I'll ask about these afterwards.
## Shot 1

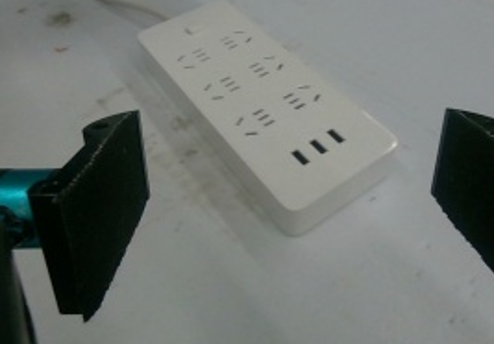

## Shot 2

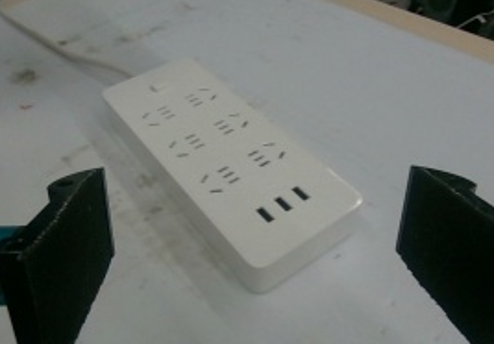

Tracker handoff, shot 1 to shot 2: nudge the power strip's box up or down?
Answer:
Down
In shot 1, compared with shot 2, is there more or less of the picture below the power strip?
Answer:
More
